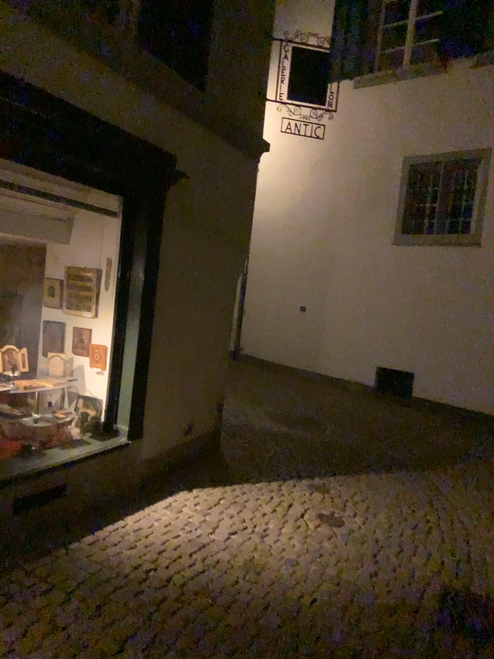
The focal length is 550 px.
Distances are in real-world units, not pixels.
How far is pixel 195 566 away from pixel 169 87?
3123mm

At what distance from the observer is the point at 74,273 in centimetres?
410

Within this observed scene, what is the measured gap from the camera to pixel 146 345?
3992mm

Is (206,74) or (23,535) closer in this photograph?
(23,535)

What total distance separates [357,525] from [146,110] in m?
3.25

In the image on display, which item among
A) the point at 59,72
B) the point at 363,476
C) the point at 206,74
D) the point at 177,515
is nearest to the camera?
the point at 59,72

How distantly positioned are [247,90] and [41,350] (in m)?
2.81

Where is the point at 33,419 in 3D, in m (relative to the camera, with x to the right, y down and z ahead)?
(-1.35, 0.62, 3.47)

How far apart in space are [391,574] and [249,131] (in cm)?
372

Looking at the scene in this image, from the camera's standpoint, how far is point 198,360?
473 cm

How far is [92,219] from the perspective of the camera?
13.1 ft

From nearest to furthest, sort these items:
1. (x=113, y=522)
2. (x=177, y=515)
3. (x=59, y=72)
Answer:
(x=59, y=72) → (x=113, y=522) → (x=177, y=515)

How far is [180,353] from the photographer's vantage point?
4.49 metres

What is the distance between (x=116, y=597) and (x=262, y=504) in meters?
1.60

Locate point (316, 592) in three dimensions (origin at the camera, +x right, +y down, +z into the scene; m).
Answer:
(0.39, 1.48, 3.00)

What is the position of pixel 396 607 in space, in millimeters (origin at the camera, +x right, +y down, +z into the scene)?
(816, 1549, 2980)

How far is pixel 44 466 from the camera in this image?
10.5ft

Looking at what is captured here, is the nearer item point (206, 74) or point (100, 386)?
point (100, 386)

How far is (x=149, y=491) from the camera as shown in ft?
13.2

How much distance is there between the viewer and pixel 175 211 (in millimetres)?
4207

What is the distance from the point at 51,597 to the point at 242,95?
13.2 feet

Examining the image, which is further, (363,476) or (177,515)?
(363,476)

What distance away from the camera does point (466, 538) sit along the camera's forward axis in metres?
4.03
